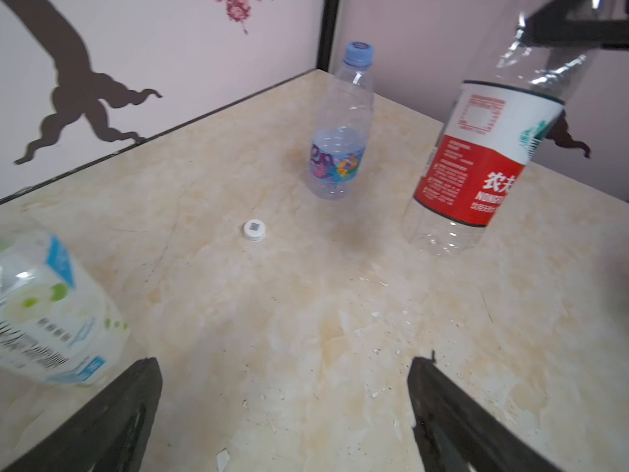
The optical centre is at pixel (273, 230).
Please report the offset of the taller bottle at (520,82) from the fingertips as a signed x, y, z triple in centimeters along the camera axes x right, y down, z forward.
[16.1, -13.7, 8.2]
